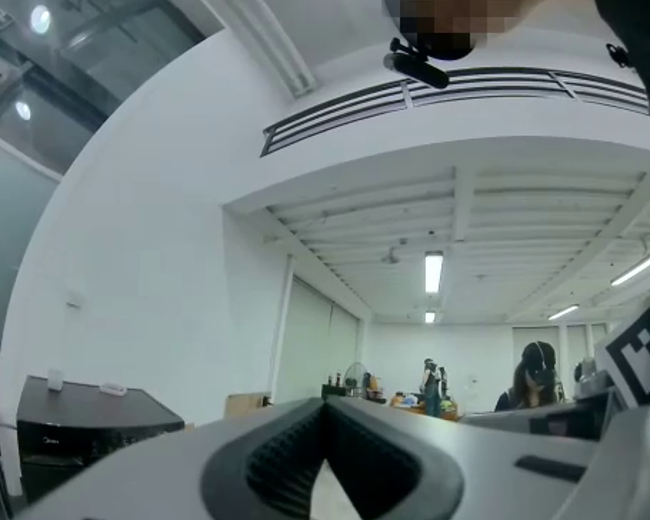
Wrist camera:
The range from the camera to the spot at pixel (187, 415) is 1.2 m.
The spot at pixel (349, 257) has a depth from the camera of 3.0 m.
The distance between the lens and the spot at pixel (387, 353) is 5.4 m.
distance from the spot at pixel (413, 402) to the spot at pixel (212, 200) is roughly 5.9 m
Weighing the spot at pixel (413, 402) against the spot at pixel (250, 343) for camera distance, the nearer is the spot at pixel (250, 343).
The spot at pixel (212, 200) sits 1.7 m from the camera.
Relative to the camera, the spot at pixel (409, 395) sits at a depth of 4.8 m.
